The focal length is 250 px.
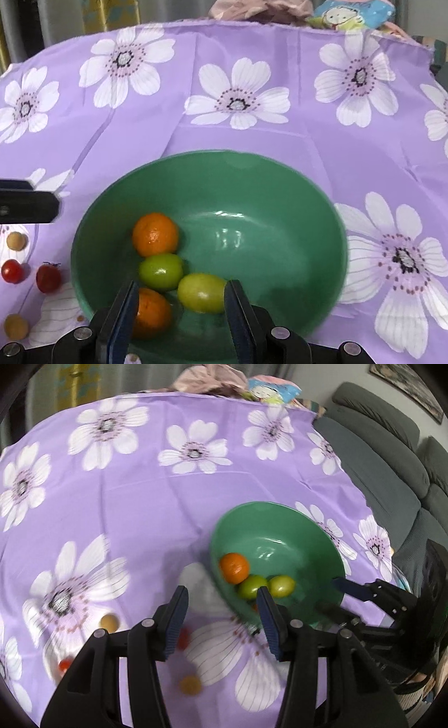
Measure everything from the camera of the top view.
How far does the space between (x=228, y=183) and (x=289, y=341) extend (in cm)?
19.8

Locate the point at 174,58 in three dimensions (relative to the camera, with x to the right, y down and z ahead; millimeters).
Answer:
(-103, -296, 534)

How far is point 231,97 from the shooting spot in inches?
22.39

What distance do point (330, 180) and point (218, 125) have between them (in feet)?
0.744

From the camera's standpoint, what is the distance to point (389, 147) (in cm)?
47.5

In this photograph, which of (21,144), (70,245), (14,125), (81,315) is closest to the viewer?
(81,315)

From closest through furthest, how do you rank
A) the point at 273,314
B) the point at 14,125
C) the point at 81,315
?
1. the point at 81,315
2. the point at 273,314
3. the point at 14,125

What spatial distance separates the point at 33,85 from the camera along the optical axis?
1.681 feet

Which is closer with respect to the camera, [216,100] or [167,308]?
[167,308]

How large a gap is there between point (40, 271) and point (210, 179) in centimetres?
20.1

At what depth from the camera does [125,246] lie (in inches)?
8.49

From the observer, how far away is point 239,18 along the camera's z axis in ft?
1.609

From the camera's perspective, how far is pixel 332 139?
0.473 meters

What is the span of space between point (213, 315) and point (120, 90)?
540mm

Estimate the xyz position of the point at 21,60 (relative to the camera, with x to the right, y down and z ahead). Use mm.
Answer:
(-860, -611, 751)

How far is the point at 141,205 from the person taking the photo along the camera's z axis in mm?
234

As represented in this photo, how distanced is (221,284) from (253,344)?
11.4cm

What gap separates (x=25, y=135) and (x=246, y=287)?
0.644 metres

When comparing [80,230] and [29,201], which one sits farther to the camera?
[80,230]

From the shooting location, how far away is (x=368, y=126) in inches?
20.12

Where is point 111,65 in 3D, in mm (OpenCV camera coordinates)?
(-260, -301, 525)

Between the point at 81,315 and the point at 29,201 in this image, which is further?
the point at 81,315

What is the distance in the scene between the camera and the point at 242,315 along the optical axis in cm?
8.5
